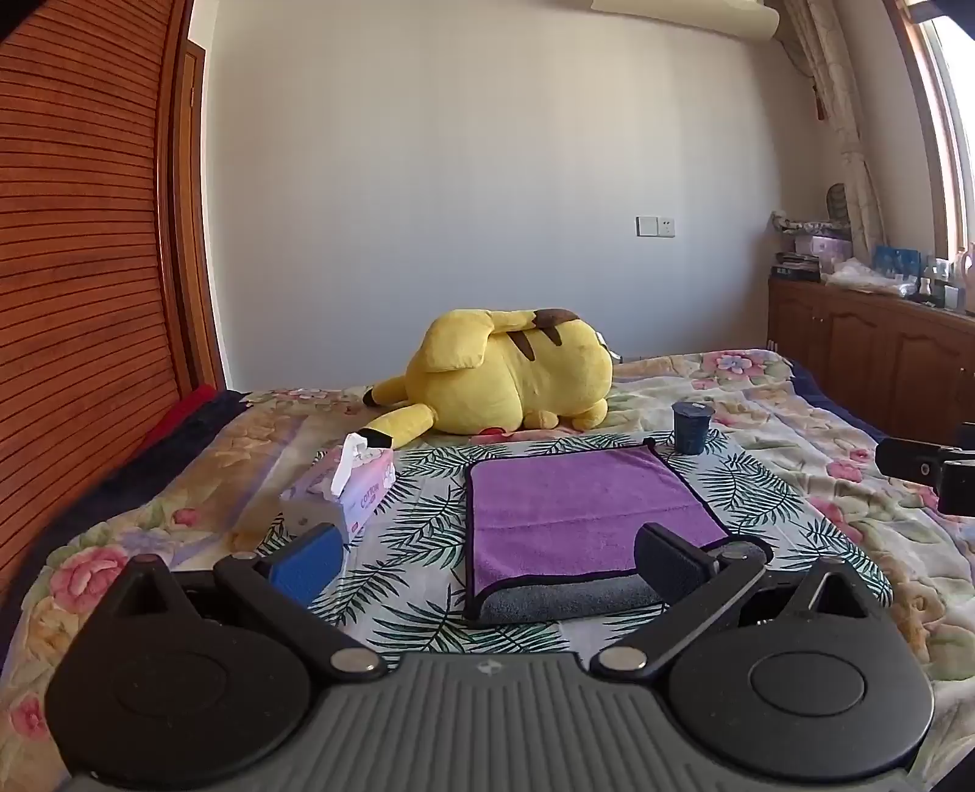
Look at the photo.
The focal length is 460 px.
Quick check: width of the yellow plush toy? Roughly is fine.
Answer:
About 21 cm
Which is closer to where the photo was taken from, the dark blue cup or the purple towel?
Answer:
The purple towel
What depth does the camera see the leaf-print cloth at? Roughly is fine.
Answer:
About 54 cm
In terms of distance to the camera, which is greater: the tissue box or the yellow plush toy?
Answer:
The yellow plush toy
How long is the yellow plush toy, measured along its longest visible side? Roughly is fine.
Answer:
About 37 cm
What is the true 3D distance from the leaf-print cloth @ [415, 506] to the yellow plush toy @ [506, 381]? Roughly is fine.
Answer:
About 32 cm
